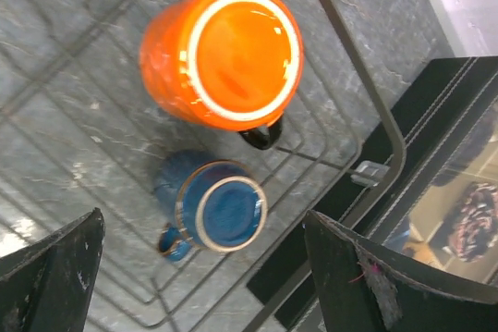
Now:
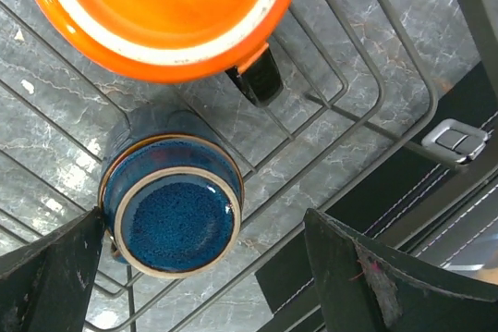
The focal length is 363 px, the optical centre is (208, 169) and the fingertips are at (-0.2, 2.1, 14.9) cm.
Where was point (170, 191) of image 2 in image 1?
[228, 192]
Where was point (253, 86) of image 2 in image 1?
[259, 138]
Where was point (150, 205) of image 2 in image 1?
[216, 201]
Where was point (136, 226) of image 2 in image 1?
[208, 215]
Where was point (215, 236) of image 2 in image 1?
[250, 222]
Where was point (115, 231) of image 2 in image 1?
[197, 220]
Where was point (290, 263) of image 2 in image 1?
[273, 271]
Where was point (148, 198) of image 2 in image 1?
[216, 196]
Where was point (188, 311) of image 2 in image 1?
[195, 322]
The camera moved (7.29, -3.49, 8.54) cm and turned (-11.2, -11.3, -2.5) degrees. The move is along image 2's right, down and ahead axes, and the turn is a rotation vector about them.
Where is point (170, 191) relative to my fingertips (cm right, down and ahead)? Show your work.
Match in image 1: (228, 192)
Lens distortion: small
Corrected for the turn = (228, 192) rotated by (11.2, 11.3, 2.5) degrees = (303, 123)
Shift in x = 303 − 170 = 133 px
Pixels from centre = 303 − 208 = 95 px
Depth = (focal length × move right − pixels from centre × move ahead) ÷ shift = (363 × 7.29 − 95 × 8.54) ÷ 133 = (2646.27 − 811.3) ÷ 133 = 1834.97 ÷ 133 = 13.8 cm
Right of the camera = (x − centre x) × depth ÷ focal length = (170 − 208) × 13.8 ÷ 363 = -1.4 cm
Down from the camera = (y − centre y) × depth ÷ focal length = (191 − 169) × 13.8 ÷ 363 = 0.8 cm
From the fingertips = (right, down, depth) − fingertips = (-1.4, 0.8, 13.8) − (-0.2, 2.1, 14.9) = (-1.2, -1.3, -1.1) cm
Between the fingers? maybe
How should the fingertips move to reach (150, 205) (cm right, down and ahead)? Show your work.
Match in image 1: (216, 201)
Lens distortion: small
Corrected for the turn = (216, 201) rotated by (11.2, 11.3, 2.5) degrees = (289, 131)
Shift in x = 289 − 150 = 139 px
Pixels from centre = 289 − 208 = 81 px
Depth = (focal length × move right − pixels from centre × move ahead) ÷ shift = (363 × 7.29 − 81 × 8.54) ÷ 139 = (2646.27 − 691.74) ÷ 139 = 1954.53 ÷ 139 = 14.1 cm
Right of the camera = (x − centre x) × depth ÷ focal length = (150 − 208) × 14.1 ÷ 363 = -2.3 cm
Down from the camera = (y − centre y) × depth ÷ focal length = (205 − 169) × 14.1 ÷ 363 = 1.4 cm
From the fingertips = (right, down, depth) − fingertips = (-2.3, 1.4, 14.1) − (-0.2, 2.1, 14.9) = (-2.1, -0.7, -0.8) cm
Between the fingers? maybe
